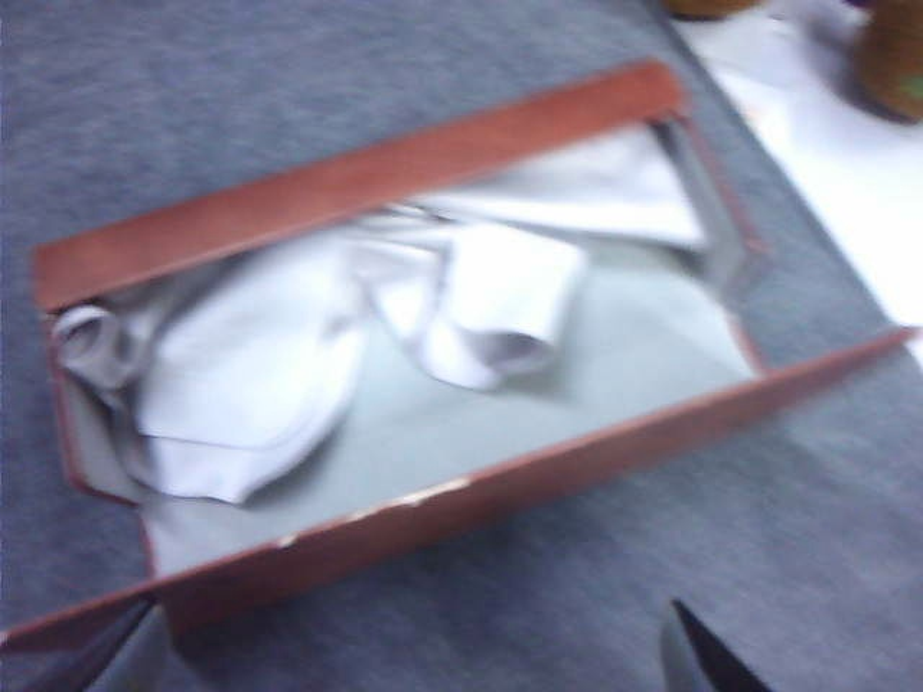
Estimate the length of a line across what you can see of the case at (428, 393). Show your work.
Real size ≈ 9.2 cm
Endpoints: (354, 152), (470, 528)
Apparent size = √((470 - 354)² + (528 - 152)²) = 393 px
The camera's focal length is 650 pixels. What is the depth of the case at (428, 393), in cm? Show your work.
Depth = focal length × real size / apparent size = 650 × 9.2 / 393 = 15.2 cm
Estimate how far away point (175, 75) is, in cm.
19.8
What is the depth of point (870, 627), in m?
0.15
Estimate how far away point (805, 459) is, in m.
0.17
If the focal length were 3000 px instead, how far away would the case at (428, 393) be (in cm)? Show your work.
Depth = focal length × real size / apparent size = 3000 × 9.2 / 393 = 70.2 cm
